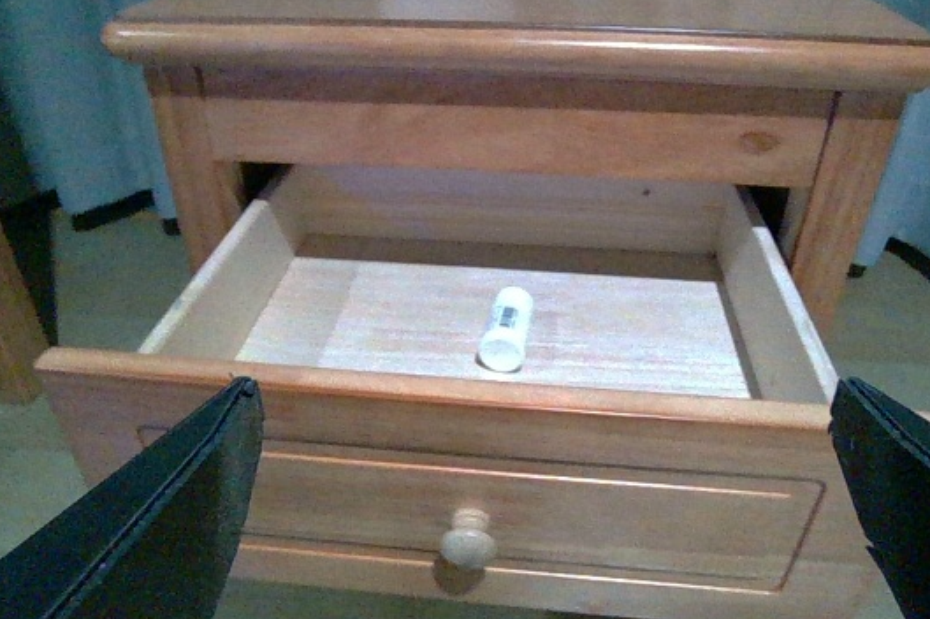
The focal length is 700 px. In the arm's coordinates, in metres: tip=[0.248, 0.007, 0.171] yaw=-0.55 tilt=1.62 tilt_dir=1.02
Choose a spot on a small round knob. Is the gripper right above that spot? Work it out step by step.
Small round knob: pixel (468, 537)
Where the gripper would land: below the image
Offset right in the image: about -0.023 m
Offset up in the image: about 0.142 m
Image right, in the arm's axes = (cos(yaw), sin(yaw)) = (cos(-0.55), sin(-0.55)) = (0.853, -0.523)
Image up, in the arm's axes = (-sin(yaw), cos(yaw)) = (0.523, 0.853)
Move = offset right * image right + offset up * image up = -0.023 * (0.853, -0.523) + 0.142 * (0.523, 0.853) = (0.055, 0.133) m
New position = tip + move = (0.248, 0.007) + (0.055, 0.133) = (0.303, 0.140) m
Length of the move = sqrt(0.055^2 + 0.133^2) = 0.144 m
Lined up (within 0.02 m)? 0.144 >= 0.02, so no
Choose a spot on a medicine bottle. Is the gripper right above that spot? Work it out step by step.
Medicine bottle: pixel (505, 327)
Where the gripper would land: below the image
Offset right in the image: about -0.003 m
Offset up in the image: about 0.321 m
Image right, in the arm's axes = (cos(yaw), sin(yaw)) = (cos(-0.55), sin(-0.55)) = (0.853, -0.523)
Image up, in the arm's axes = (-sin(yaw), cos(yaw)) = (0.523, 0.853)
Move = offset right * image right + offset up * image up = -0.003 * (0.853, -0.523) + 0.321 * (0.523, 0.853) = (0.165, 0.275) m
New position = tip + move = (0.248, 0.007) + (0.165, 0.275) = (0.413, 0.282) m
Length of the move = sqrt(0.165^2 + 0.275^2) = 0.321 m
Lined up (within 0.02 m)? 0.321 >= 0.02, so no
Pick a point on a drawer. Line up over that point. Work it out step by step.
Drawer: pixel (364, 398)
Where the gripper would land: below the image
Offset right in the image: about -0.062 m
Offset up in the image: about 0.146 m
Image right, in the arm's axes = (cos(yaw), sin(yaw)) = (cos(-0.55), sin(-0.55)) = (0.853, -0.523)
Image up, in the arm's axes = (-sin(yaw), cos(yaw)) = (0.523, 0.853)
Move = offset right * image right + offset up * image up = -0.062 * (0.853, -0.523) + 0.146 * (0.523, 0.853) = (0.023, 0.157) m
New position = tip + move = (0.248, 0.007) + (0.023, 0.157) = (0.271, 0.164) m
Length of the move = sqrt(0.023^2 + 0.157^2) = 0.159 m
Lined up before the move (within 0.02 m)? 0.159 >= 0.02, so no
